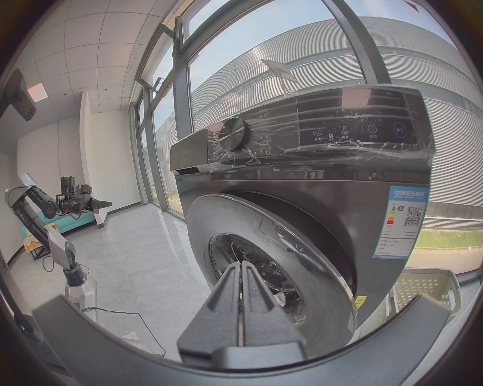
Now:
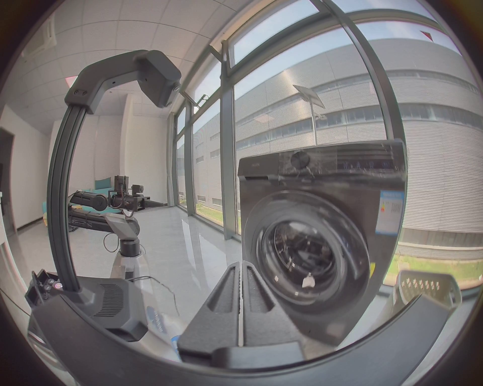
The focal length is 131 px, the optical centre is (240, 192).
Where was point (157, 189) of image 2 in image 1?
[127, 187]
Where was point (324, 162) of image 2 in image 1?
[275, 133]
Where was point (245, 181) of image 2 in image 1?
[180, 177]
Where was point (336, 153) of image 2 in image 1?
[297, 113]
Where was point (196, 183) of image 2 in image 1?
[164, 176]
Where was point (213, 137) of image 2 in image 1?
[172, 122]
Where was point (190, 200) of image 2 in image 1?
[161, 195]
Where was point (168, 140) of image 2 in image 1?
[131, 133]
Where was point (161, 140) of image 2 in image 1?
[124, 135]
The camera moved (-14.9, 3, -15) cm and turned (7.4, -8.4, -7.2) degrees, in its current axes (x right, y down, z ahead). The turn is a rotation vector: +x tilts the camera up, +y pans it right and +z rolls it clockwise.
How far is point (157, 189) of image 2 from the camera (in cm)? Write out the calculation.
In image 1: (127, 187)
Lens distortion: too large to triangulate
Depth by eye ≈ 354.0 cm
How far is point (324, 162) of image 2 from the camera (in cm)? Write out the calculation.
In image 1: (275, 133)
Lens distortion: too large to triangulate
Depth by eye ≈ 32.3 cm
